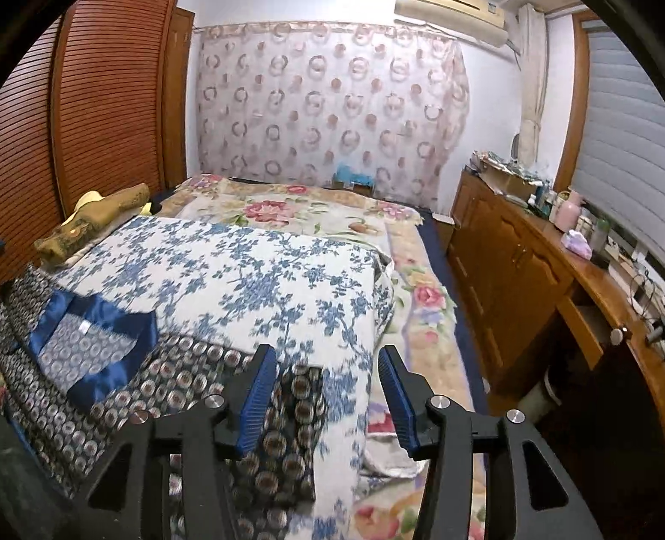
What distance is the floral quilt at (286, 207) from the camera at? Answer in centimetres. Don't use digits. -> one hundred thirty-three centimetres
The surface at (371, 177) nearer to the lens than the wooden sideboard at (522, 271)? Write 1 for yes and 0 for no. -> 0
I need to know which is nearer the camera, the surface at (355, 412) or the surface at (144, 152). -> the surface at (355, 412)
Which is nearer to the camera, would you say: the surface at (442, 375) or the surface at (499, 159)? -> the surface at (442, 375)
Length of the straight line joining the surface at (257, 251) and the surface at (533, 224)? Answer in centimetres. Don't use digits. -> one hundred thirty-four centimetres
